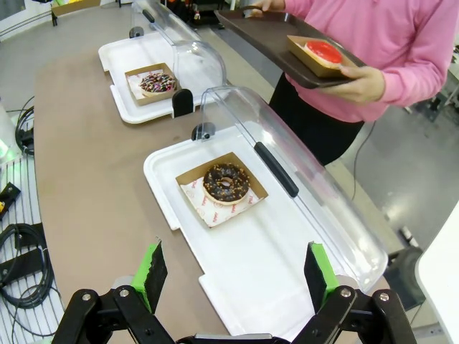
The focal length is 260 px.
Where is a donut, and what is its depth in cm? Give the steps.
Position in the image: (225, 182)
Edge pixels: (203, 184), (249, 184)
Span in pixels = 249 - 203 = 46 px
Physical span ≈ 9.2 cm
Distance = focal length * physical span / span in pixels = 260 * 9.2 / 46 = 52.0 cm
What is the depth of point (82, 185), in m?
0.504
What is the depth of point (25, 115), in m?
0.721
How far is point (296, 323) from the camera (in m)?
0.397
